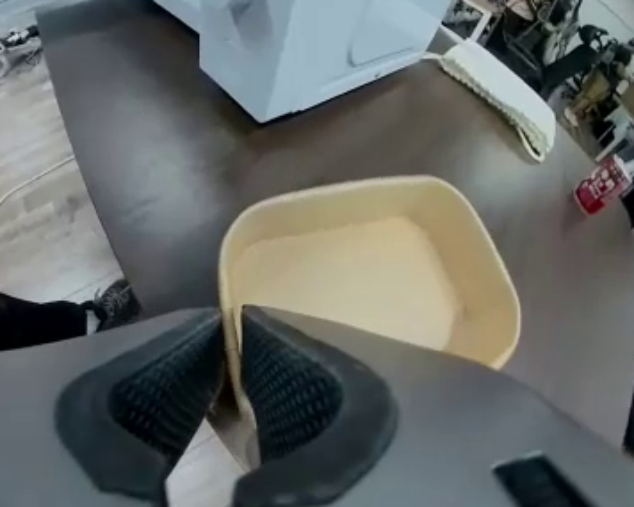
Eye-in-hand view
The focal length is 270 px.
Input: Going by depth from the camera, is the point at (29,242) the nearer one relative to the point at (332,223)?
Output: No.
Input: depth of the point at (8,164)
Answer in mm.
Output: Roughly 617 mm.
Input: How far back from the lens is the point at (32,157), in mm?
Output: About 682 mm from the camera.
